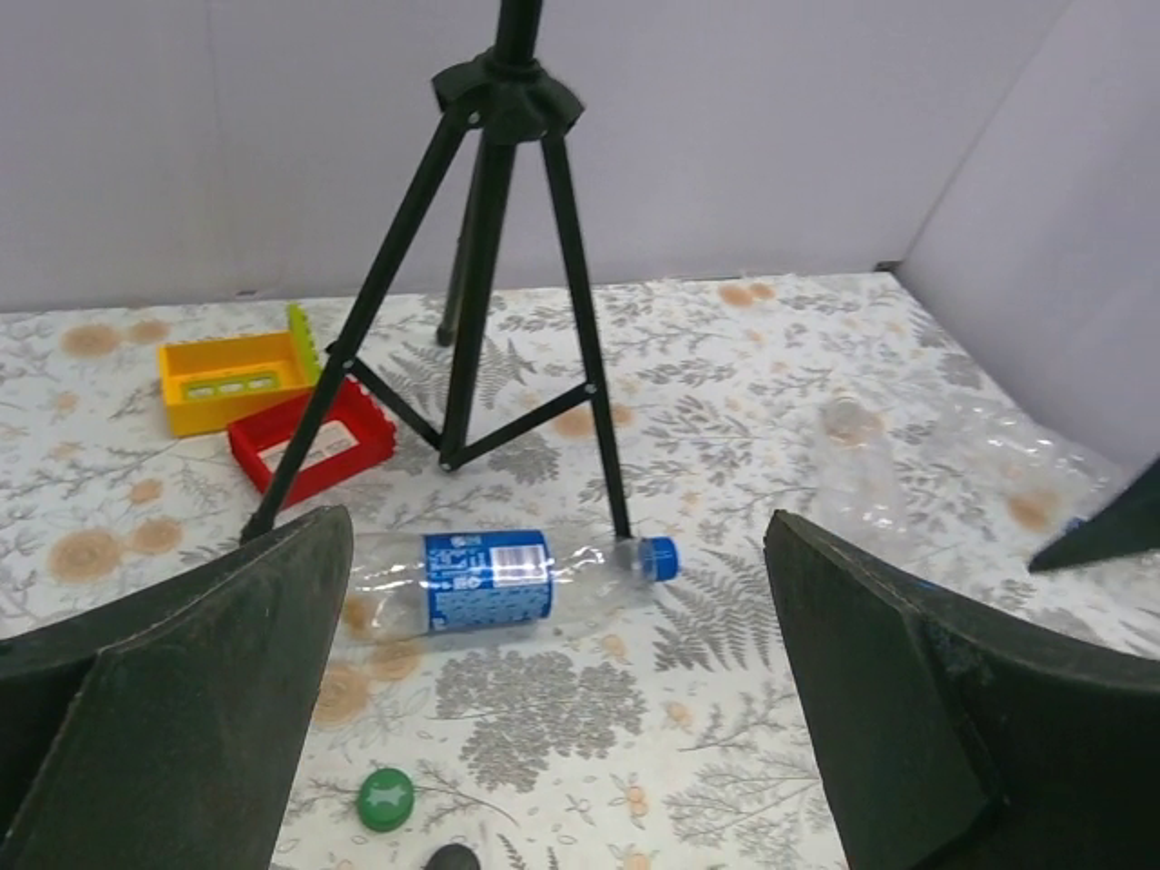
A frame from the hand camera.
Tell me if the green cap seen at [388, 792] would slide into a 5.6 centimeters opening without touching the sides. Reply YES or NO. YES
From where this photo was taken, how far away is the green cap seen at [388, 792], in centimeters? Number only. 37.5
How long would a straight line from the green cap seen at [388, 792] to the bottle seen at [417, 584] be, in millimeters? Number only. 112
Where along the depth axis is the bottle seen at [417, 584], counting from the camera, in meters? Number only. 0.419
